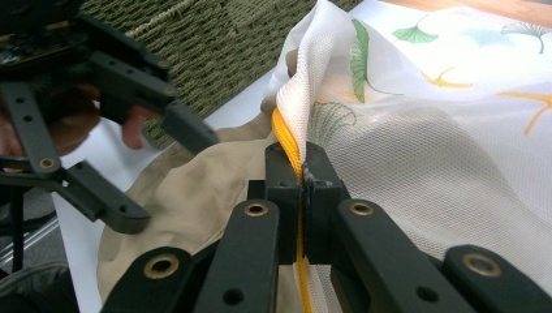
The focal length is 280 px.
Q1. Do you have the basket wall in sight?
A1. yep

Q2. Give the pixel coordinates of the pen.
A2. not found

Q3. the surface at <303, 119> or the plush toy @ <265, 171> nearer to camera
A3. not found

